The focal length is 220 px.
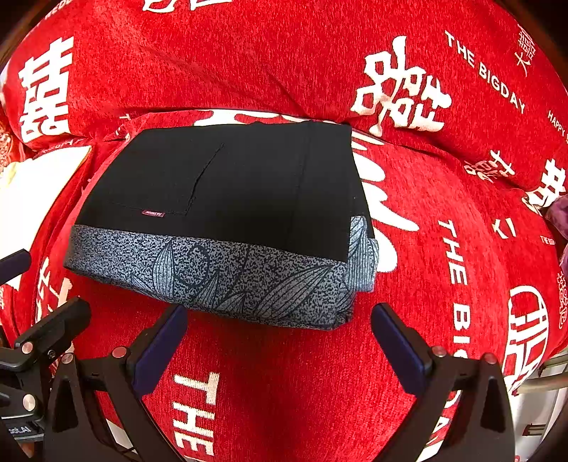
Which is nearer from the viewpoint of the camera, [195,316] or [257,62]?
[195,316]

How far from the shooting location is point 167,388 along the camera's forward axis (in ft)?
0.474

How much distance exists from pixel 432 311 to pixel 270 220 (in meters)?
0.206

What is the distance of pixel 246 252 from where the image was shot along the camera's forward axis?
147mm

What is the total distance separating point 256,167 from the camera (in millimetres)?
186

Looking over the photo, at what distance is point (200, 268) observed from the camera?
0.142 m

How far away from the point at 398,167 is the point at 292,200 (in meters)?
0.253

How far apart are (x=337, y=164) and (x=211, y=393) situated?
0.777 feet

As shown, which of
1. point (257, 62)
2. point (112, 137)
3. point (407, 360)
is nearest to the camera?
point (407, 360)

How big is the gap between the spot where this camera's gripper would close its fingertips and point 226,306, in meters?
0.037

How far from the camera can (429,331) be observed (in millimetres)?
181

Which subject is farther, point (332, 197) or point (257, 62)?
point (257, 62)

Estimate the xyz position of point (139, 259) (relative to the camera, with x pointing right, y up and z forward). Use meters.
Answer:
(-0.101, -0.013, 0.136)

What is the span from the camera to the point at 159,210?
0.162 metres

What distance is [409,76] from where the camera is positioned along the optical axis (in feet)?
0.777

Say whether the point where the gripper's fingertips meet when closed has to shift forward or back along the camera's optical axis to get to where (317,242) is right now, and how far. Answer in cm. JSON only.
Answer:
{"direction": "forward", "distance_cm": 2.5}

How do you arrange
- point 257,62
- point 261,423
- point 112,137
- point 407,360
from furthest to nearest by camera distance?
1. point 112,137
2. point 257,62
3. point 261,423
4. point 407,360

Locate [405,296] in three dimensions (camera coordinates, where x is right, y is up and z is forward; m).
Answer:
(0.136, -0.058, 0.199)

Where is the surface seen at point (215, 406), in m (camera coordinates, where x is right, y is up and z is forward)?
(-0.054, -0.140, 0.142)

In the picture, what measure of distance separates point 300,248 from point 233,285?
0.052 m

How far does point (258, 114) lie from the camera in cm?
35.7

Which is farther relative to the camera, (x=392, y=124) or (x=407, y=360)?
(x=392, y=124)

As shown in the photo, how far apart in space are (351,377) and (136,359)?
17.2cm

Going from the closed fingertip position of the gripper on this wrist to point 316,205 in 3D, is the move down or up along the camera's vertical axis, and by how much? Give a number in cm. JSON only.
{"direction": "up", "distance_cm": 6.6}

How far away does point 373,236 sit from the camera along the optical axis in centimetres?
16.4

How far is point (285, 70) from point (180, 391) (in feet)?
1.437

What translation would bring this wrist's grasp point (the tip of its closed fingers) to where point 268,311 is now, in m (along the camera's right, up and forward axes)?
(-0.008, -0.008, 0.007)
